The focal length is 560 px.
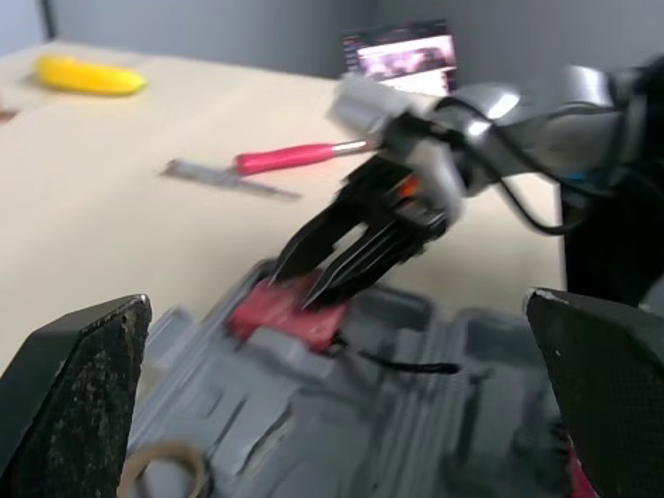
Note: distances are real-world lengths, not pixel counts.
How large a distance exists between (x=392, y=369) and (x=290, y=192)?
231 mm

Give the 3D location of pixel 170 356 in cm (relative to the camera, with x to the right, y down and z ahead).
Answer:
(-8.5, 5.7, 28.9)

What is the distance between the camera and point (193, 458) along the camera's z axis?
236 millimetres

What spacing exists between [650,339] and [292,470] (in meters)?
0.194

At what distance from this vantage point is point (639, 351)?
0.074m

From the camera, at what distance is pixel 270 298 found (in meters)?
0.330

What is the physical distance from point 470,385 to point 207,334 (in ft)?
0.461

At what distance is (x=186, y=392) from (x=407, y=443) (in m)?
0.108

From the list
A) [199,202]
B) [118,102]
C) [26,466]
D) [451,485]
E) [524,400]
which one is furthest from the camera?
[118,102]

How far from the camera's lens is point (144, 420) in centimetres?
25.3

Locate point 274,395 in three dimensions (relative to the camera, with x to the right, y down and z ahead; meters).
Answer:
(-0.029, 0.072, 0.276)

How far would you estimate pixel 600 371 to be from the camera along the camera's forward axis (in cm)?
8.3

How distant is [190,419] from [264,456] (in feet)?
0.132

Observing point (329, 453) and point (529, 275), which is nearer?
point (329, 453)

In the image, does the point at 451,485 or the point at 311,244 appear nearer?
the point at 451,485

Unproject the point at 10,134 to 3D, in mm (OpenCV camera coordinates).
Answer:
(-336, -121, 559)

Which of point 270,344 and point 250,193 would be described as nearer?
point 270,344

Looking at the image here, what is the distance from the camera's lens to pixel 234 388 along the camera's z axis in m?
0.277

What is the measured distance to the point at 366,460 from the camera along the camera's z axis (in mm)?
243

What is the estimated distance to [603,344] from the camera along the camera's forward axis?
82mm

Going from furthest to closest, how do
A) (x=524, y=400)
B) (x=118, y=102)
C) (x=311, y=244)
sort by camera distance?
1. (x=118, y=102)
2. (x=311, y=244)
3. (x=524, y=400)

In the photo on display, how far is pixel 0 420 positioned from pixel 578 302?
3.26 inches

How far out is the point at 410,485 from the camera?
9.24 inches
